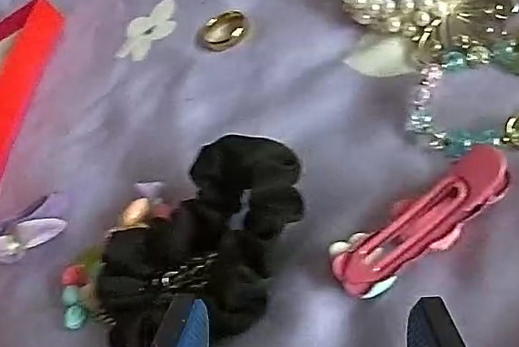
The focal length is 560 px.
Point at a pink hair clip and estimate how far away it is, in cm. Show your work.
Pixel: (427, 223)
Endpoints: (340, 283), (507, 165)
Size in the image = √((507 − 340)² + (283 − 165)²) = 204 px
Real size ≈ 5.9 cm
Depth = focal length × real size / size in the image = 560 × 5.9 / 204 = 16.2 cm
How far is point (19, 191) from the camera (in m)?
0.28
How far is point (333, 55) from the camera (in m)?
0.23
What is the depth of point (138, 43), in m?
0.29
